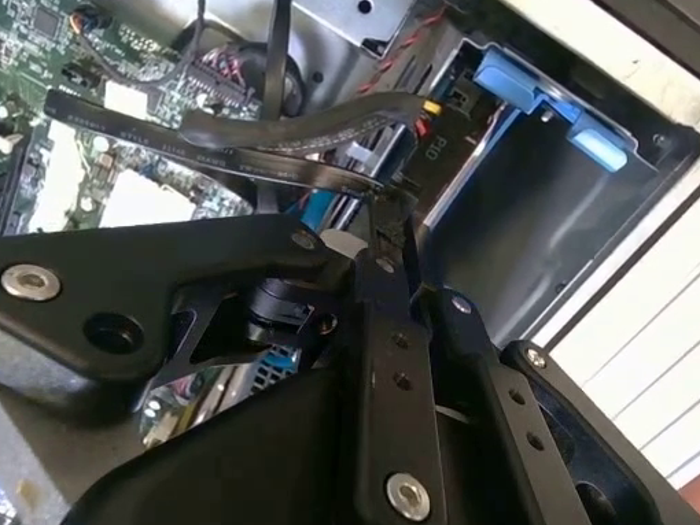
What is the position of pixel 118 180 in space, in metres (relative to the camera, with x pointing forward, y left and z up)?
(0.304, 0.127, 0.046)

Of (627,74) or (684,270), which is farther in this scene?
(684,270)

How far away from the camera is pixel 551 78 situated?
14.1cm

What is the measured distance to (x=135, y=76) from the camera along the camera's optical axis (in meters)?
0.28

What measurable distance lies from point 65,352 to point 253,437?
0.03m

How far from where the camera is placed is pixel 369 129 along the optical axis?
0.14 meters

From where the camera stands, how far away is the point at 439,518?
0.06 m

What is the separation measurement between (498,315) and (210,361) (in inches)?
5.02

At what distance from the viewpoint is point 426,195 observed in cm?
15.9

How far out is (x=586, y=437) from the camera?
99 millimetres

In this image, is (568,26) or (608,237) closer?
(568,26)

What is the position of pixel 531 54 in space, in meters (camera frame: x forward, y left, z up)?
(0.140, -0.048, 0.055)

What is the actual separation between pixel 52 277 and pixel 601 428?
0.315 feet

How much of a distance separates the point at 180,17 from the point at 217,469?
0.27 meters

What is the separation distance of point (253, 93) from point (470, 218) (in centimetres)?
12.9

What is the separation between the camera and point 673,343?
35.5 centimetres

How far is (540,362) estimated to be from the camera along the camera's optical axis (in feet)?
0.37

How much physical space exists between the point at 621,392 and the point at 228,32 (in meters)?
0.35

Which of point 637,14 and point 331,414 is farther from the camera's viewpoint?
point 637,14

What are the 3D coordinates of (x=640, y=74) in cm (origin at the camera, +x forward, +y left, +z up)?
(12.5, -6.9, 4.5)

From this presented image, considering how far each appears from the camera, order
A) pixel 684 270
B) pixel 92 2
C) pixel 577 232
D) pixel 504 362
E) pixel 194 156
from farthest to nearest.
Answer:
pixel 684 270, pixel 92 2, pixel 577 232, pixel 194 156, pixel 504 362

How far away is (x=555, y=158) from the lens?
21.8cm

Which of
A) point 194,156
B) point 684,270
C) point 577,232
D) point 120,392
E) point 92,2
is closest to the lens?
point 120,392
